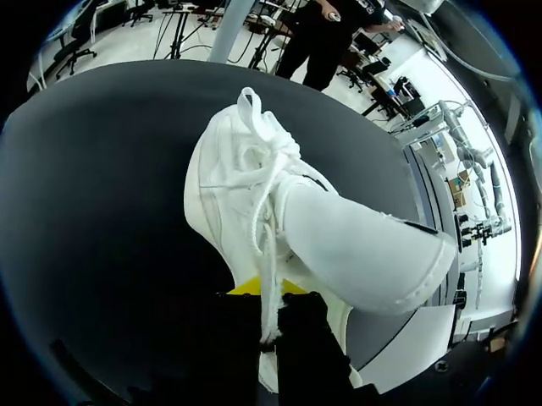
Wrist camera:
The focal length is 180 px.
Of the spot at pixel [407, 127] and the spot at pixel [169, 103], the one sitting further away is the spot at pixel [407, 127].
The spot at pixel [310, 134] and the spot at pixel [169, 103] are 0.26 m apart.
distance from the spot at pixel [312, 100] to the spot at pixel [363, 342] is roughly 0.55 m
The spot at pixel [363, 342] sits 0.23 m from the camera.
Of the spot at pixel [310, 134] and the spot at pixel [200, 243], the lower depth value goes to the spot at pixel [200, 243].
In the depth comparison of the spot at pixel [312, 100] and the spot at pixel [133, 135], the closer one is the spot at pixel [133, 135].
